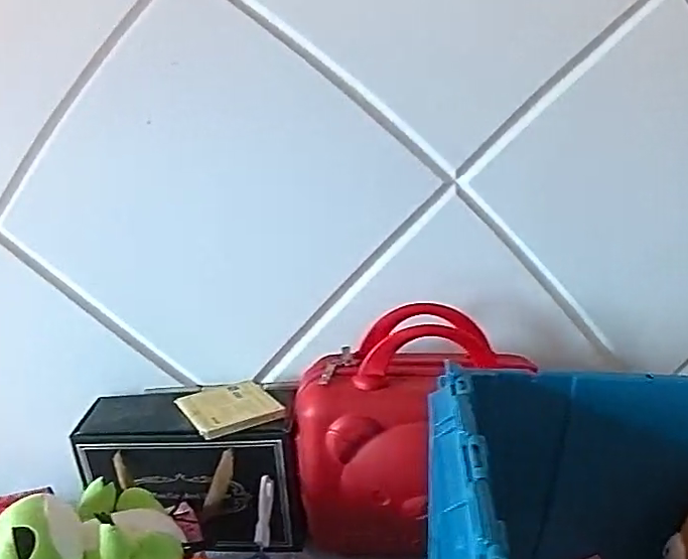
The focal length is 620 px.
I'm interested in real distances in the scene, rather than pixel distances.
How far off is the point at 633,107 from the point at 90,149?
2.210 ft

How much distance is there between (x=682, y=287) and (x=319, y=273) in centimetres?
49.7

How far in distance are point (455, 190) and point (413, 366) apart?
0.731 ft

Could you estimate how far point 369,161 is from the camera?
2.431 feet

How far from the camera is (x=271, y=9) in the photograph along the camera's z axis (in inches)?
27.16

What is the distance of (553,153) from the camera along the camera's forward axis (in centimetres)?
73.6

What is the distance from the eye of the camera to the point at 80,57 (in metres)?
0.697

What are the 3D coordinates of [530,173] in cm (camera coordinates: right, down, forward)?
(22.7, -14.0, 74.2)

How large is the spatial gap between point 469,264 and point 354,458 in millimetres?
288

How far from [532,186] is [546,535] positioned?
41.4 centimetres

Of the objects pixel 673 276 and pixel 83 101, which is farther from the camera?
pixel 673 276

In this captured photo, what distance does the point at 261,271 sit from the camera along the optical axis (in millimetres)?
777

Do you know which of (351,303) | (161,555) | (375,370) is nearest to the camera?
(161,555)

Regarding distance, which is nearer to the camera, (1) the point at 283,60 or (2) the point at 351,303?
(1) the point at 283,60

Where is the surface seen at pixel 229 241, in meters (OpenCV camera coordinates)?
(-0.140, -0.050, 0.766)

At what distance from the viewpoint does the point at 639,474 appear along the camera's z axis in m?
0.552

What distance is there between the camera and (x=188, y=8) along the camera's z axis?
2.254 feet

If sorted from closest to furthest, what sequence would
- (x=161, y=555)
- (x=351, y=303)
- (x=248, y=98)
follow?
1. (x=161, y=555)
2. (x=248, y=98)
3. (x=351, y=303)

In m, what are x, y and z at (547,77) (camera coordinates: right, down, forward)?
(0.244, -0.260, 0.710)

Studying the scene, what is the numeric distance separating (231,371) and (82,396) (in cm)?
22.5

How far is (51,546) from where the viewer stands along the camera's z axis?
49.0 cm

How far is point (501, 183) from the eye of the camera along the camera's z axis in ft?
2.452
